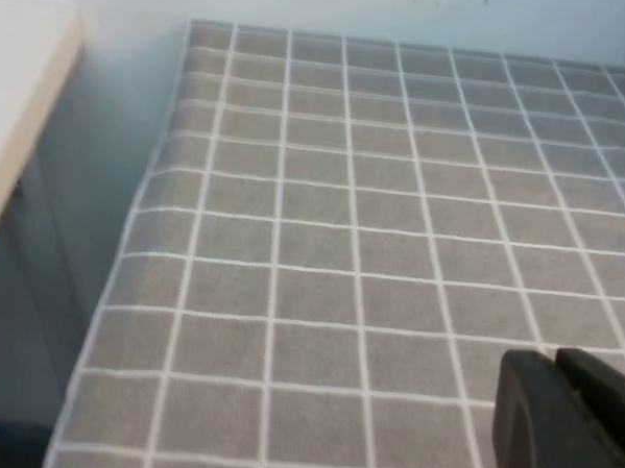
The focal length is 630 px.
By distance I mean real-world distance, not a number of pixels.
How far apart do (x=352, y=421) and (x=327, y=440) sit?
0.02m

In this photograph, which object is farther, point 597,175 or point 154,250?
point 597,175

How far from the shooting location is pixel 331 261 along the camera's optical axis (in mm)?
391

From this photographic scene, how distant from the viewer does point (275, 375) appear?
0.33m

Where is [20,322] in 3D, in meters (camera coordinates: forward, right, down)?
(0.782, -0.362, 0.110)

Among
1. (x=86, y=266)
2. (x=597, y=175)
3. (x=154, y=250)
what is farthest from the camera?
(x=86, y=266)

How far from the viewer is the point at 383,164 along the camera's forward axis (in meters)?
0.47

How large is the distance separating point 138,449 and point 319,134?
0.28 metres

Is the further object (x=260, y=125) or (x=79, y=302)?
(x=79, y=302)

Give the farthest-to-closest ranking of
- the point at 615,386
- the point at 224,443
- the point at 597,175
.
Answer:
the point at 597,175, the point at 224,443, the point at 615,386

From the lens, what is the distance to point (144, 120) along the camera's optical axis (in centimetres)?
66.1

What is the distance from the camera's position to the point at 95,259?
80.4 cm

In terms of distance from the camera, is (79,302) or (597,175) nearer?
(597,175)

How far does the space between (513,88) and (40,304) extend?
58.5 centimetres

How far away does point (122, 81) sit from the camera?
63.0 centimetres

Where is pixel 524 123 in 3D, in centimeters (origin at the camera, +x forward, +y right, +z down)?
(52.9, 17.6, -9.2)

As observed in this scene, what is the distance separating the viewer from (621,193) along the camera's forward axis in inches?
18.63

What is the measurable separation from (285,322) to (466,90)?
31.0 centimetres

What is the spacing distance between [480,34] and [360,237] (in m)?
0.30

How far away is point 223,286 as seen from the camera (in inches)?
14.42

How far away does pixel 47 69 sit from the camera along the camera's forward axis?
51.5cm

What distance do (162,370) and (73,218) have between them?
492 millimetres

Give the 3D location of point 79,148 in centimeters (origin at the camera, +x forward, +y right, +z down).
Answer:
(68.6, -25.3, -9.3)
